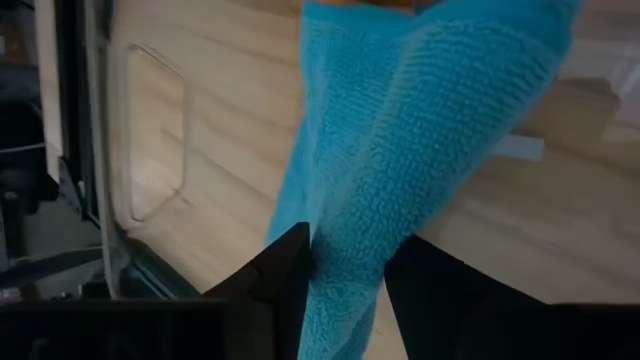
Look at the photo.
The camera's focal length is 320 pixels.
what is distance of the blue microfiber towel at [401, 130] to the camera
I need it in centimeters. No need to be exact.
about 8 centimeters
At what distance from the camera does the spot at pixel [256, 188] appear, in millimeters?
about 220 millimeters
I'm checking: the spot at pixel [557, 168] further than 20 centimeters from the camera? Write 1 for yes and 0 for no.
0
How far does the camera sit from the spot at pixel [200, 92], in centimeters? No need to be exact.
about 24 centimeters
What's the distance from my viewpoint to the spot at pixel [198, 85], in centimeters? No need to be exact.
about 24 centimeters
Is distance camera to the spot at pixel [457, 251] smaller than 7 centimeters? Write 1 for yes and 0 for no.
0
